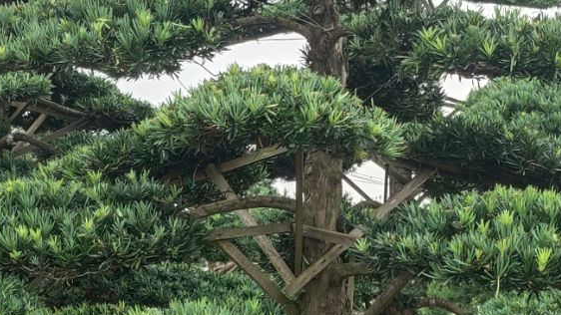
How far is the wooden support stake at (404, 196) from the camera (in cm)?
467.6
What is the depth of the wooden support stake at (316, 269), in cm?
445.7
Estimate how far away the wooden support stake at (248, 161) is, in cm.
436.7
